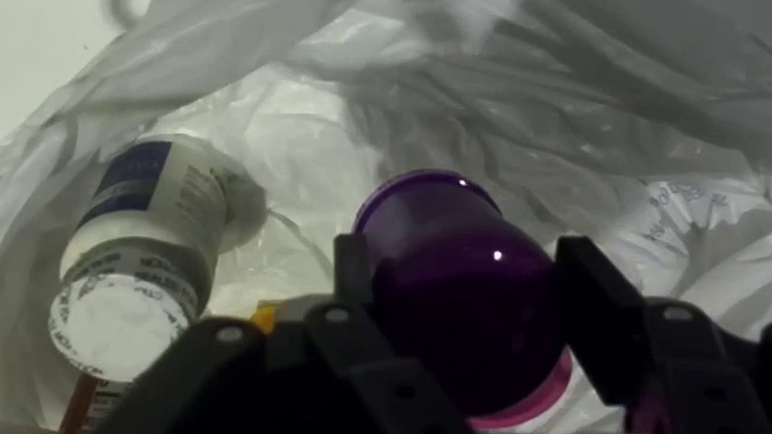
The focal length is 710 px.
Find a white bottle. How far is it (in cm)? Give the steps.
Location: (140, 255)
Endpoints: (84, 215), (208, 300)
Apparent span = sqrt((208 - 84)**2 + (300 - 215)**2) = 150 px
Real span ~ 4.6 cm
Distance = focal length * real span / apparent span = 710 * 4.6 / 150 = 21.8 cm
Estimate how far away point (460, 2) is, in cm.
20.0
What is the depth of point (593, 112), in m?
0.24
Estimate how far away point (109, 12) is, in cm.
24.3
